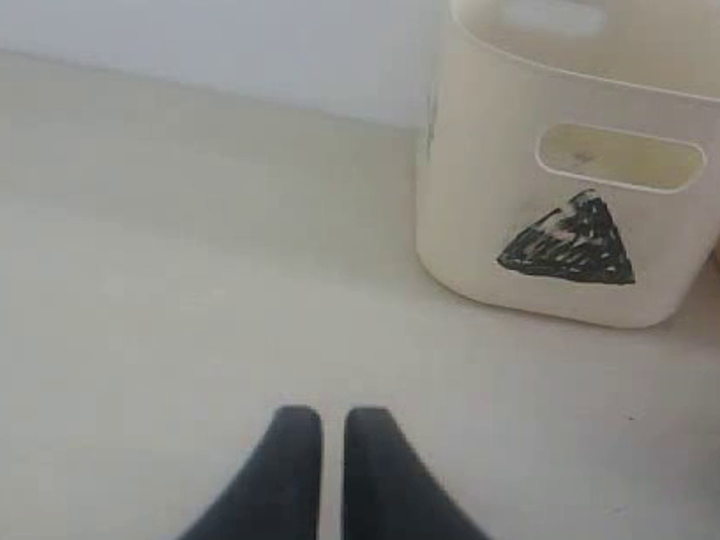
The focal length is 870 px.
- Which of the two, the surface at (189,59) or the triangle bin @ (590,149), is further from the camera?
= surface at (189,59)
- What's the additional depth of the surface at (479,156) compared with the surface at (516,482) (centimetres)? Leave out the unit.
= 5.9
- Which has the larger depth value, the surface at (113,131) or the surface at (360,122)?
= surface at (360,122)
